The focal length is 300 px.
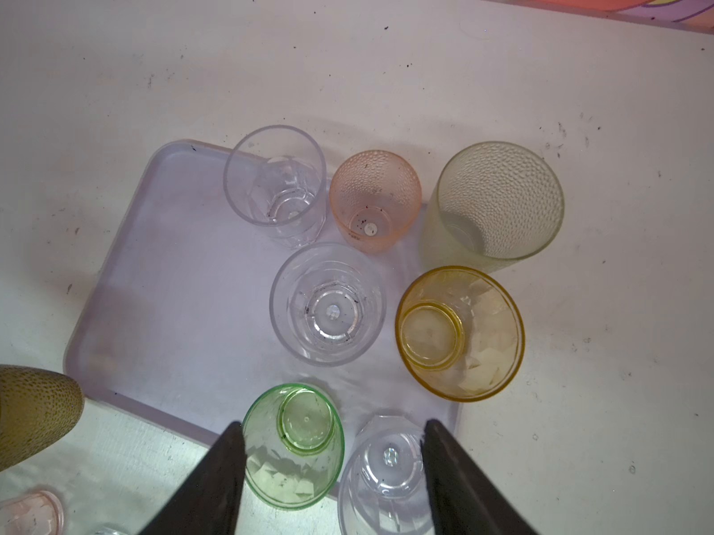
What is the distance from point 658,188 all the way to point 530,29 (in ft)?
0.724

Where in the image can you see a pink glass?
(374, 199)

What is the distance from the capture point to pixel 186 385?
0.914ft

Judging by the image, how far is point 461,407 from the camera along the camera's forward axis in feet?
0.914

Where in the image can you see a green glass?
(293,445)

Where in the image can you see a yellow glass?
[460,331]

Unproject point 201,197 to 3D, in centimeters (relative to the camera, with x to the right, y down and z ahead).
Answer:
(-17.8, -7.4, 32.3)

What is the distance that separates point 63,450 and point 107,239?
0.670ft

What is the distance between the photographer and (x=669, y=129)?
0.350 meters

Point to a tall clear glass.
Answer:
(275, 185)

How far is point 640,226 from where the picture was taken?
1.066ft

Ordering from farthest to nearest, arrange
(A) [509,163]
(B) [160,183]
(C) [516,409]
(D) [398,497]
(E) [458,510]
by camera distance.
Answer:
(B) [160,183], (C) [516,409], (D) [398,497], (A) [509,163], (E) [458,510]

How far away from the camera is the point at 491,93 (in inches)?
14.17

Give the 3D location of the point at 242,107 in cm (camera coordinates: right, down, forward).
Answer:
(-14.3, -18.4, 35.4)

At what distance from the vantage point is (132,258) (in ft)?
1.007

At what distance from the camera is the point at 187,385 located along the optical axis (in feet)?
0.914

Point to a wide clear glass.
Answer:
(329, 303)

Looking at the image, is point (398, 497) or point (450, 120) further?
point (450, 120)

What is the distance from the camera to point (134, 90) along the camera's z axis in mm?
360

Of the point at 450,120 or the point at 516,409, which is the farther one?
the point at 450,120

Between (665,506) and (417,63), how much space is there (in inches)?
18.08

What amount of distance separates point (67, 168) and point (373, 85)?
38.6 centimetres

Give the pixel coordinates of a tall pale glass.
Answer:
[497,204]
